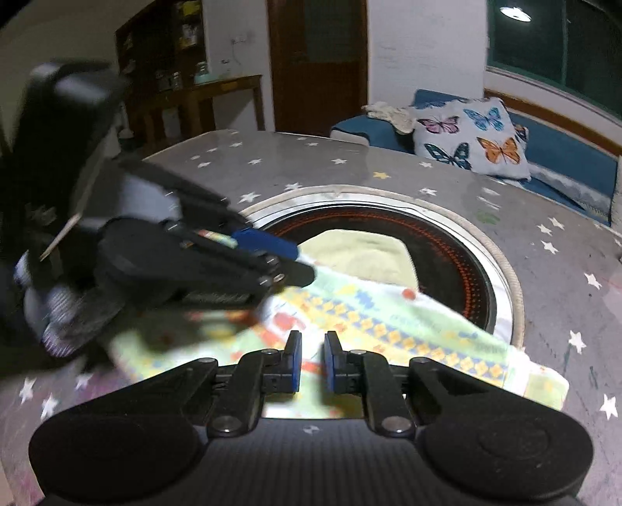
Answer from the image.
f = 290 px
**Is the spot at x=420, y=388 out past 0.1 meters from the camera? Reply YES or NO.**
NO

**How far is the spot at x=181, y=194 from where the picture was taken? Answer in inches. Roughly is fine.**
about 7 inches

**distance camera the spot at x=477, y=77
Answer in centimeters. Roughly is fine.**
about 125 centimeters

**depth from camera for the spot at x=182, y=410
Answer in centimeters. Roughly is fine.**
about 6 centimeters

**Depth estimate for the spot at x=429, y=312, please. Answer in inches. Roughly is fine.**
about 7 inches

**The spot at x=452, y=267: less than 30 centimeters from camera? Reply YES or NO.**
YES

